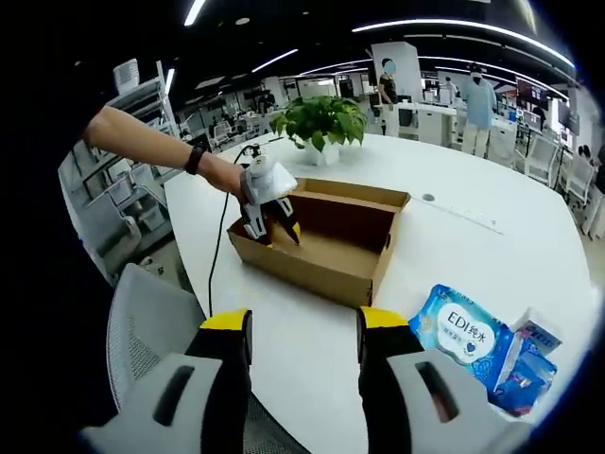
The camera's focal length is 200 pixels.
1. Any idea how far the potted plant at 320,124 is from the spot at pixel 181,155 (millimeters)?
511 mm
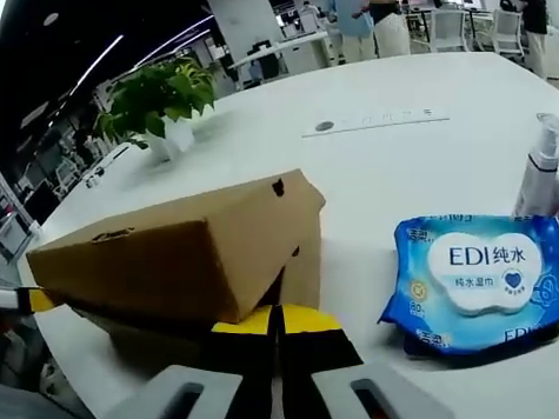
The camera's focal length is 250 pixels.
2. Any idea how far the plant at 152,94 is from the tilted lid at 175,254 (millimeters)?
615 mm
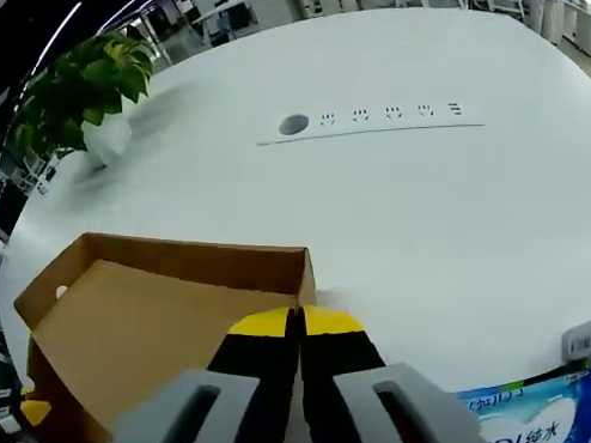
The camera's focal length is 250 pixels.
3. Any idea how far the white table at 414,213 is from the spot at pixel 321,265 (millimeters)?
97 mm
